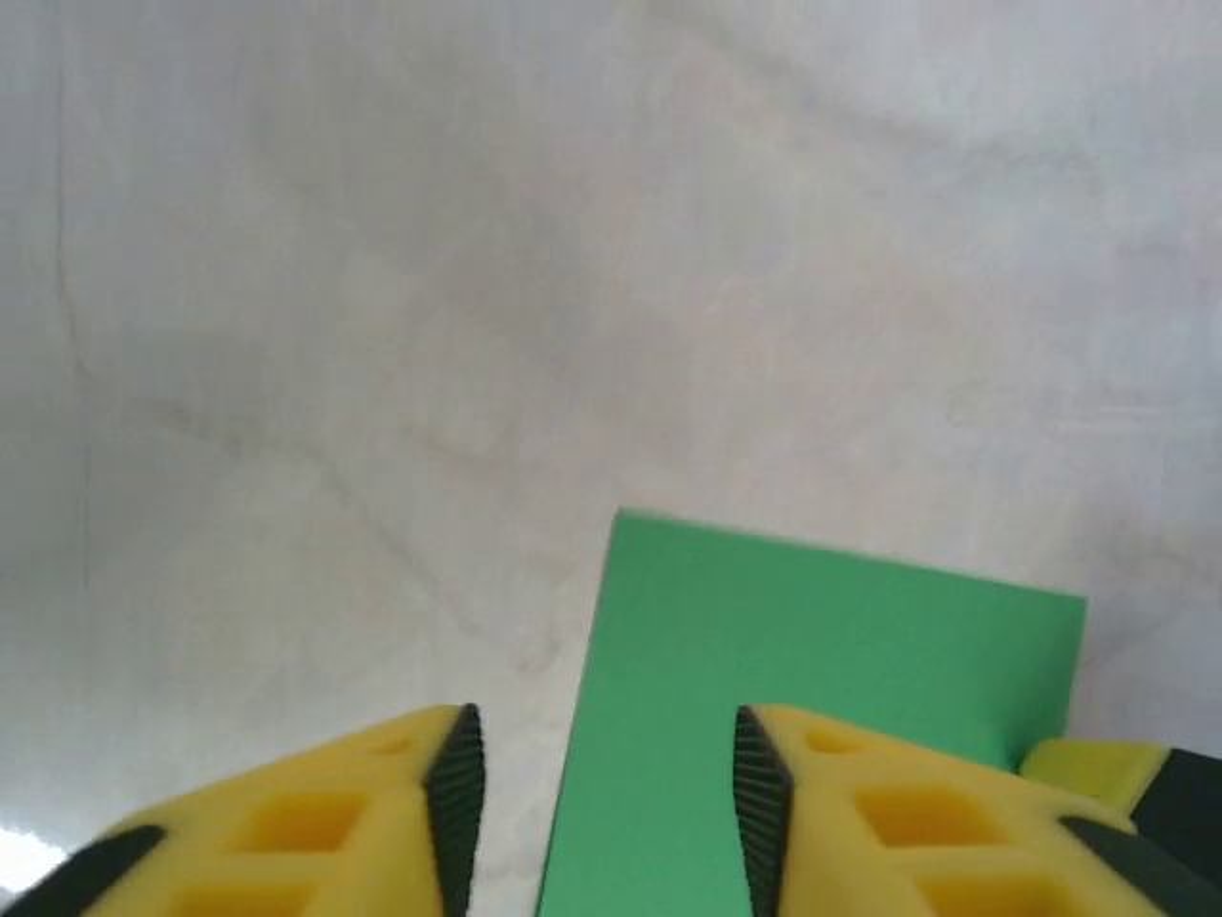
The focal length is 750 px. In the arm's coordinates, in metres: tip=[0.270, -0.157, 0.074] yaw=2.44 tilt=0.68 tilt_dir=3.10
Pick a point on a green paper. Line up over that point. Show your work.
Green paper: pixel (715, 621)
Going straight down, the gripper lands at: (440, 634)
Gap right in the picture ≈ 0.066 m
Gap up in the picture ≈ -0.007 m
Picture right, in the arm's axes = (cos(yaw), sin(yaw)) = (cos(2.44), sin(2.44)) = (-0.764, 0.645)
Picture up, in the arm's axes = (-sin(yaw), cos(yaw)) = (-0.645, -0.764)
Move = gap right · picture right + gap up · picture up = 0.066 · (-0.764, 0.645) + (-0.007) · (-0.645, -0.764) = (-0.046, 0.048) m
New position = tip + move = (0.270, -0.157) + (-0.046, 0.048) = (0.224, -0.109) m
Length of the move = √((-0.046)² + 0.048²) = 0.066 m
Lined up already (within 0.02 m)? 0.066 ≥ 0.02, so no
